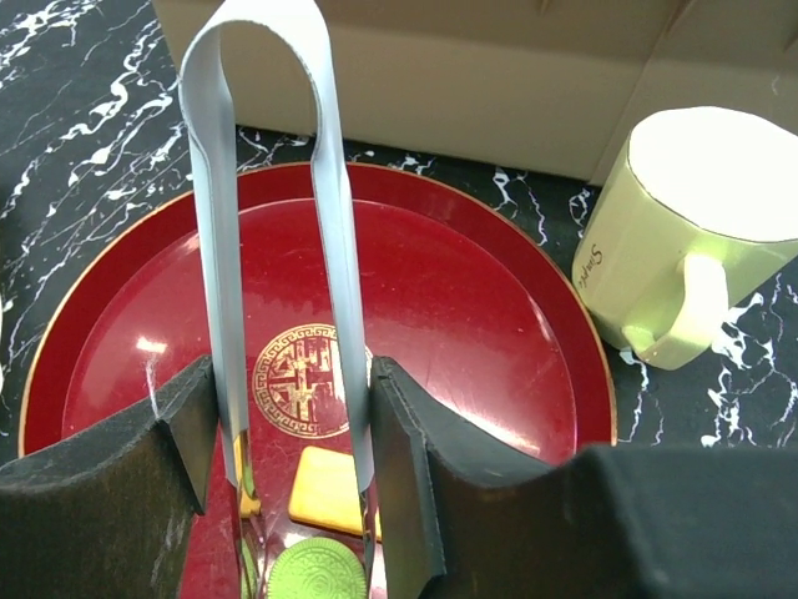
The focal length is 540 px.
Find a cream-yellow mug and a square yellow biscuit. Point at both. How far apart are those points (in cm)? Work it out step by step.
Cream-yellow mug: at (722, 190), depth ≈ 22.4 cm
Square yellow biscuit: at (322, 506), depth ≈ 25.2 cm
Gap in the image plane ≈ 22.0 cm
Depth gap = 25.2 − 22.4 = 2.8 cm
Straight-line distance = √(gap in the image plane² + depth gap²) = √(22.0² + 2.8²) = 22.2 cm
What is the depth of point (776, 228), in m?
0.211
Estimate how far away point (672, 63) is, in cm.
28.5
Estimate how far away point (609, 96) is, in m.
0.314
